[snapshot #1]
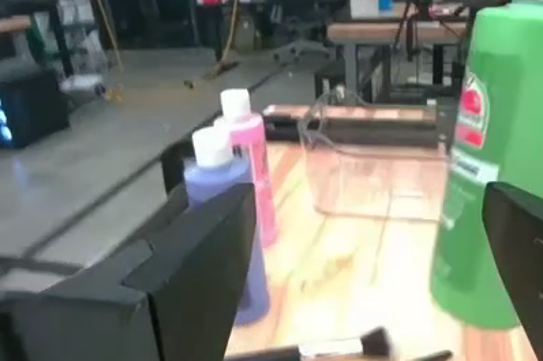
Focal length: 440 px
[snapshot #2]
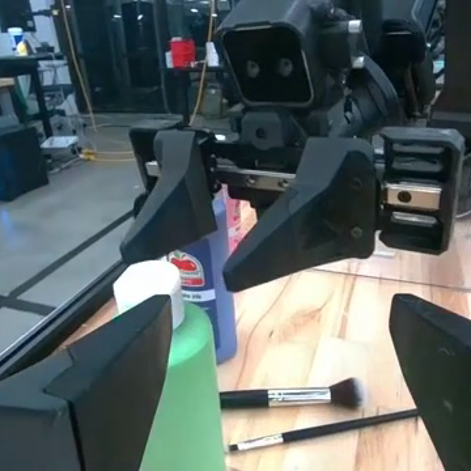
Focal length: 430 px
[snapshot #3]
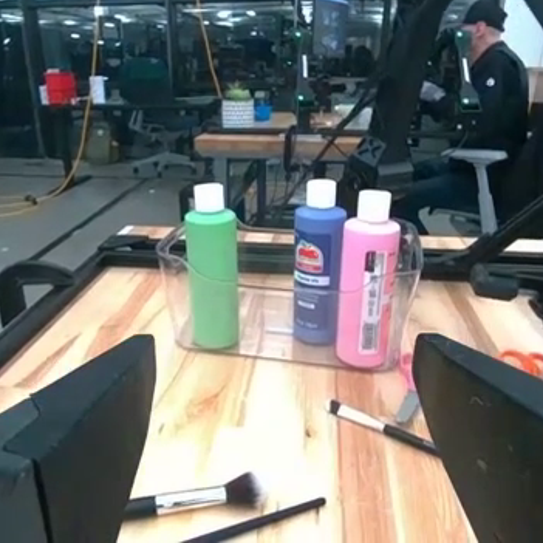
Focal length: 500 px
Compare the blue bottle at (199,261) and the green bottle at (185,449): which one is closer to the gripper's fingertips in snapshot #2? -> green bottle
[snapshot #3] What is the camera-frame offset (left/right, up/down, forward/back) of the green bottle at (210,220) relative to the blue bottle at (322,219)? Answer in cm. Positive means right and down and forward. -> [-10.1, 0.1, 0.8]
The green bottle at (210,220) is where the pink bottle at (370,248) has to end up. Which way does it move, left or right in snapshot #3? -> left
